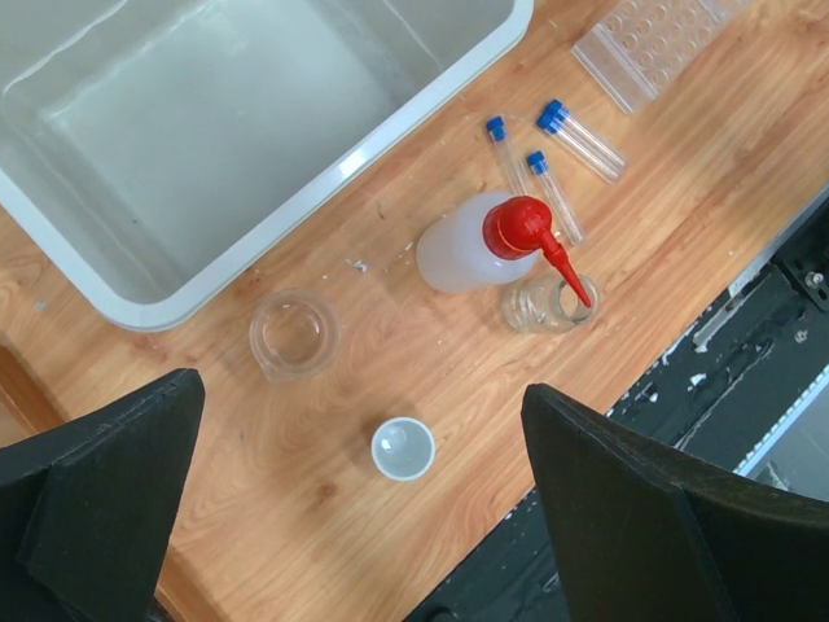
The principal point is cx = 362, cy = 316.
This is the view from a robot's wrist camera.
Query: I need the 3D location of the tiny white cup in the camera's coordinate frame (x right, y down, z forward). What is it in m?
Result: (0.031, 0.097, 0.406)
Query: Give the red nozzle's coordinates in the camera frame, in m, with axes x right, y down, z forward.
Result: (0.086, -0.048, 0.298)
